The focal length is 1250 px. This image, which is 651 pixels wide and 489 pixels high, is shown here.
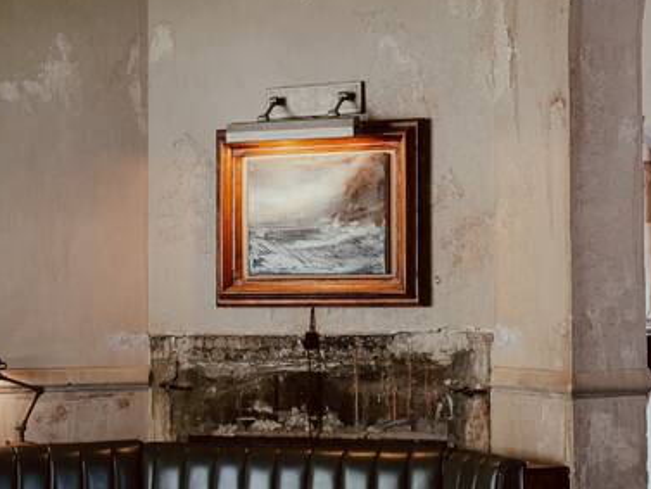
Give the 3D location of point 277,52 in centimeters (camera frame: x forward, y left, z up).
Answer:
(537, 21, 82)

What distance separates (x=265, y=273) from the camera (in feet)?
17.4

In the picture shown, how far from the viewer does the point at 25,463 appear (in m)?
4.68

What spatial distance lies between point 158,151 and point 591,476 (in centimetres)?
233

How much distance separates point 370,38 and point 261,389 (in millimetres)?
1551

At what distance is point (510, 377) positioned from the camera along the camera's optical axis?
4928 mm

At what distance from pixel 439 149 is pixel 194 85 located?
1136mm

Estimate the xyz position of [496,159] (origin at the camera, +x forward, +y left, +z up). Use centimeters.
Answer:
(505, -69, 34)

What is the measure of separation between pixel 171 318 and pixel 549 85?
1.93m

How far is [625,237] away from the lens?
15.6ft

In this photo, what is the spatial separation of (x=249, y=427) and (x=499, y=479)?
1369mm

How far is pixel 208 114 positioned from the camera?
17.9ft

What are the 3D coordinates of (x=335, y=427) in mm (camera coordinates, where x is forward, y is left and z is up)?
(5231, -44, -765)

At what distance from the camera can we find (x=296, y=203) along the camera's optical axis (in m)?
5.29

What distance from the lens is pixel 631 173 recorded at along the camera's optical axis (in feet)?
15.6

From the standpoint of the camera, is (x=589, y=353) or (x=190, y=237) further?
(x=190, y=237)

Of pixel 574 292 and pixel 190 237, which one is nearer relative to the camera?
pixel 574 292

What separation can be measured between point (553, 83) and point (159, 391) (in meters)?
2.15

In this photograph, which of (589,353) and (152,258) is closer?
(589,353)

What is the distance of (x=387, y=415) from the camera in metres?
5.17

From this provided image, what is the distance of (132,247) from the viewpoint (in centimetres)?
551
